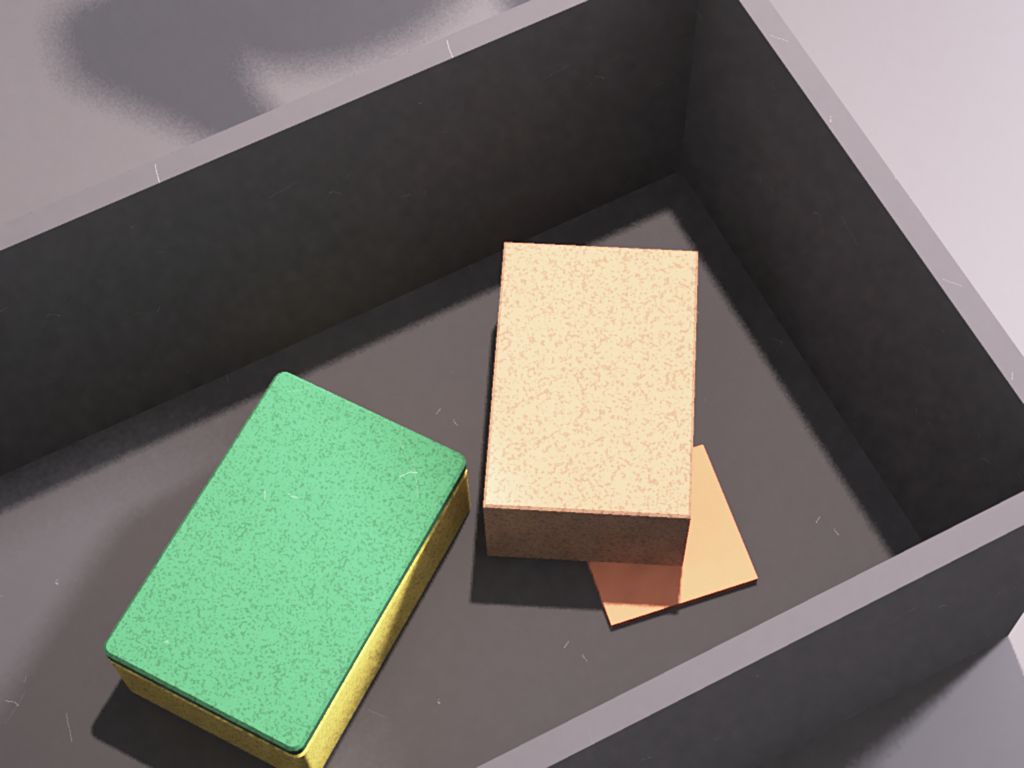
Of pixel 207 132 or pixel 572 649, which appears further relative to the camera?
pixel 207 132

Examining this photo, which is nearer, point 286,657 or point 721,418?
point 286,657

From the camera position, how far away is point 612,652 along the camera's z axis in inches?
22.61

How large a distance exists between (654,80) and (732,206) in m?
0.052

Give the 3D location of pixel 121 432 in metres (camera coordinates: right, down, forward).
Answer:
(-0.127, 0.016, 0.611)

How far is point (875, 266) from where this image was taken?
0.530m

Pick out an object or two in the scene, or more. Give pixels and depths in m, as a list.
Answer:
- box (592, 405): 0.563 m

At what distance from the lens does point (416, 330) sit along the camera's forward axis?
62.5cm

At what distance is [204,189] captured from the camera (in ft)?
1.730

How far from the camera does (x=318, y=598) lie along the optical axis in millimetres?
545

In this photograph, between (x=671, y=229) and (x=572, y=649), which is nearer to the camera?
(x=572, y=649)

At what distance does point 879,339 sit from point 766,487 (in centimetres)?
7.1

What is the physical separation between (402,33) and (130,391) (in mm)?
175

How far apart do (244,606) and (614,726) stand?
14.3 centimetres

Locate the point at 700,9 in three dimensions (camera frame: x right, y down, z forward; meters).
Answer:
(0.057, -0.113, 0.569)

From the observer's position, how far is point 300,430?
1.866ft

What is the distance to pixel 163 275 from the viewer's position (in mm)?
553

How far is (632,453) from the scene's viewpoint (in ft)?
1.823
